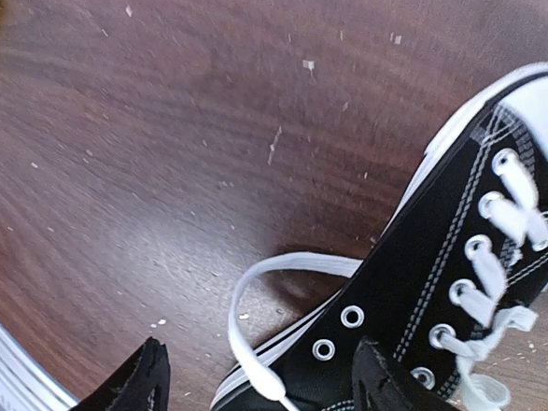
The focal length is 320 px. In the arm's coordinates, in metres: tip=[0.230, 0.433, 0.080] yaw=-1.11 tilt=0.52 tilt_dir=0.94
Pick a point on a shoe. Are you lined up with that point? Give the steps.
Shoe: at (455, 246)
Where the gripper would land: (290, 300)
Error right in the picture ~ 0.068 m
Error up in the picture ~ 0.032 m
Picture right, in the arm's axes = (cos(yaw), sin(yaw)) = (cos(-1.11), sin(-1.11)) = (0.445, -0.896)
Picture up, in the arm's axes = (-sin(yaw), cos(yaw)) = (0.896, 0.445)
Move = error right * picture right + error up * picture up = 0.068 * (0.445, -0.896) + 0.032 * (0.896, 0.445) = (0.059, -0.047) m
New position = tip + move = (0.230, 0.433) + (0.059, -0.047) = (0.289, 0.386) m
Length of the move = sqrt(0.059**2 + (-0.047)**2) = 0.075 m
Lined up (within 0.02 m)? 0.075 >= 0.02, so no
